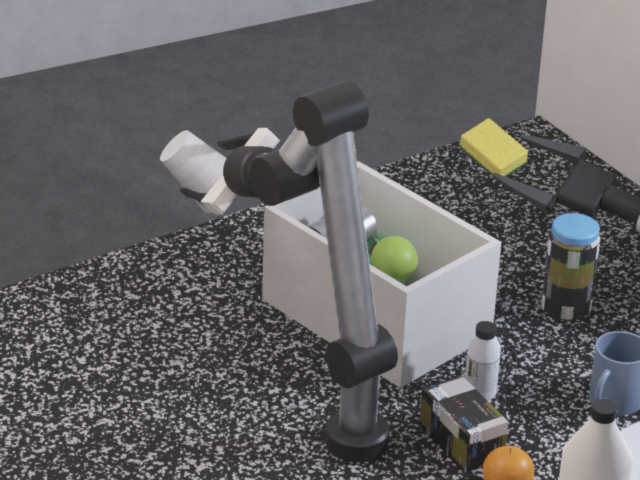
What's the range from the camera to the mug at (617, 371)?
a) 0.66 m
b) 6.68 m
c) 3.09 m
d) 1.43 m
c

What's the range from the camera to point (289, 289)?
a) 6.62 m
b) 3.28 m
c) 1.62 m
b

What's the range from the camera to the cup at (193, 163)?
a) 6.25 m
b) 3.12 m
b

What's the range from the camera to the jar at (571, 266)?
a) 6.81 m
b) 3.26 m
b

What's the range from the camera to point (111, 384)?
a) 3.15 m
b) 1.80 m
a

